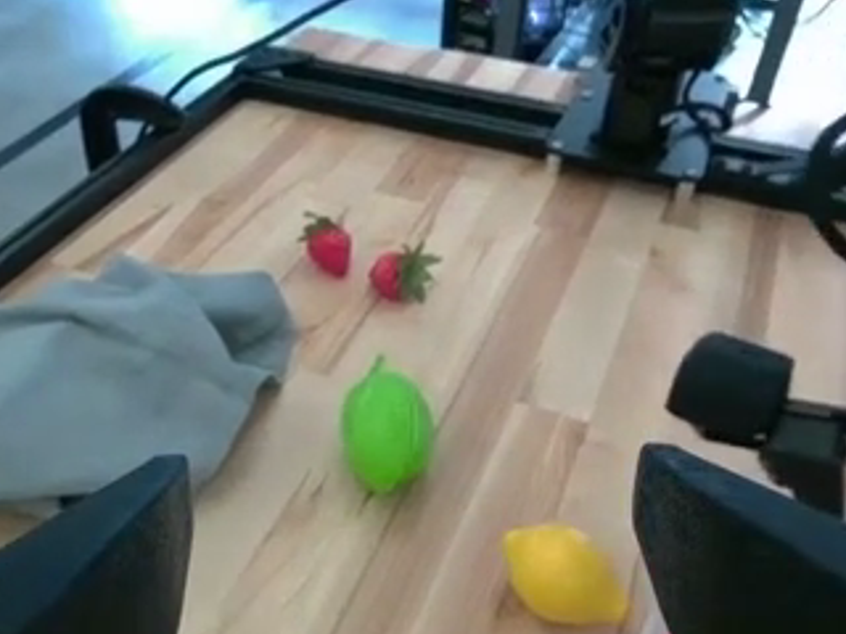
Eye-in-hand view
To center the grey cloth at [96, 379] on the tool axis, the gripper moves 136 mm left and 120 mm down.
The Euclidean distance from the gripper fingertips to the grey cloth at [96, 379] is 372 mm.
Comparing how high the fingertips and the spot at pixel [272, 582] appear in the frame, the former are higher.
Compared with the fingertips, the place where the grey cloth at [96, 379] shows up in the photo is higher.
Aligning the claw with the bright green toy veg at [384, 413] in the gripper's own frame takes 16 mm right and 133 mm down.
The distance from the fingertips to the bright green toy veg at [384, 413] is 337 mm.
